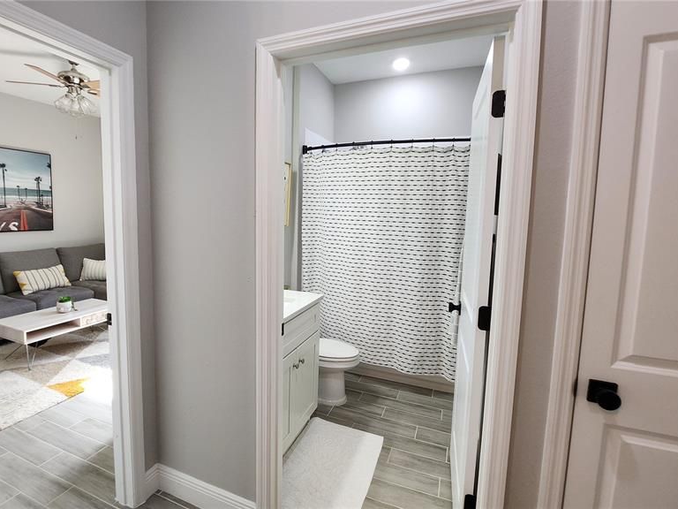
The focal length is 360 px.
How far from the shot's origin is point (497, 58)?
4.16 feet

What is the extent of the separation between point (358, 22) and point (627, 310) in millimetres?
1179

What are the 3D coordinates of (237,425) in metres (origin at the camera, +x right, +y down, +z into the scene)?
(-0.46, 0.76, 1.57)

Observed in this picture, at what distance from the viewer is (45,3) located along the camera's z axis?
1.12 metres

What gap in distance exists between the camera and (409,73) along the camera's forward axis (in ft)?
11.2

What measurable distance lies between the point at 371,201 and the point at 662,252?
2014 mm

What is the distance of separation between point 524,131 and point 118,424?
1.99 metres

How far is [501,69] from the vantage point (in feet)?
4.16

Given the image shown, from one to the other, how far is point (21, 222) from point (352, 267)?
13.5 feet

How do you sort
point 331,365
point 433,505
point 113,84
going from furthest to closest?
point 331,365
point 433,505
point 113,84

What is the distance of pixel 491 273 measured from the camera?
1.33m

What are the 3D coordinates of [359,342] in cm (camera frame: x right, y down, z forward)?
(15, 74, 309)

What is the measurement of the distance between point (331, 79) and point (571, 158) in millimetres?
2854

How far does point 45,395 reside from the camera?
248 centimetres

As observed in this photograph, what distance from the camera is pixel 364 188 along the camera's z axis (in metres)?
2.96

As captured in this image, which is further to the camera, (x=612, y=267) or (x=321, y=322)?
(x=321, y=322)

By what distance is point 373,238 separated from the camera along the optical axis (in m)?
2.97

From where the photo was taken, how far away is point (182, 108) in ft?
4.91

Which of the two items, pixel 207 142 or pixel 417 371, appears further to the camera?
pixel 417 371

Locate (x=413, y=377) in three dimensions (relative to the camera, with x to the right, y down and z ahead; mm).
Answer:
(588, 1014, 3090)

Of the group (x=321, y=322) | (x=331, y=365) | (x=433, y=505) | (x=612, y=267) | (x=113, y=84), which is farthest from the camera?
(x=321, y=322)

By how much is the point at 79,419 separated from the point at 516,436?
258 cm

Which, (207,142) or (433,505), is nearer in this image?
(207,142)
